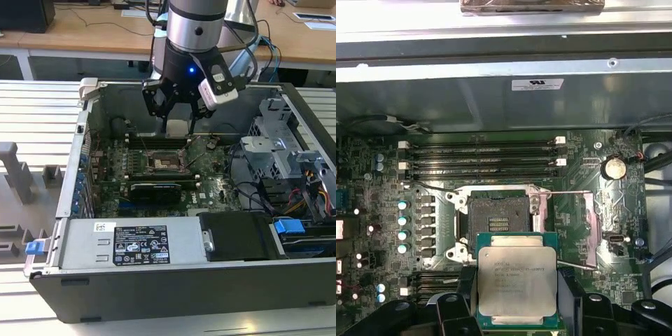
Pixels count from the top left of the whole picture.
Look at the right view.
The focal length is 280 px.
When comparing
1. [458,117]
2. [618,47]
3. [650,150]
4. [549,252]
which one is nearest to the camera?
[618,47]

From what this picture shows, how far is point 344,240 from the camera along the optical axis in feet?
0.82

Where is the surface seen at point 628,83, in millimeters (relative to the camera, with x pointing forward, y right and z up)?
(162, 72, 49)

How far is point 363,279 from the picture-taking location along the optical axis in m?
0.26

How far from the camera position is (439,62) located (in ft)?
0.42

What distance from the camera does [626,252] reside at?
265 mm

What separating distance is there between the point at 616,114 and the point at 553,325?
167mm

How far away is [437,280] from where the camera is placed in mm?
261

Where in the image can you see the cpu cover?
[593,242]

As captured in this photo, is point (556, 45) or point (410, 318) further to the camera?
point (556, 45)

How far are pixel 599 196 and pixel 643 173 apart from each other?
49 mm

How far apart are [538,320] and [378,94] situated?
0.549 feet

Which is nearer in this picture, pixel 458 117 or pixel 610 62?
pixel 610 62

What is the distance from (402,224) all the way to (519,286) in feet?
0.50

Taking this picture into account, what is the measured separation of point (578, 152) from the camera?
10.78 inches

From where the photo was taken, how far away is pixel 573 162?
0.895 feet

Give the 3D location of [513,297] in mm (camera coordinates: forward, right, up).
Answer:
(151, 5, -71)

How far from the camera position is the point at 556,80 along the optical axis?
16.0 centimetres
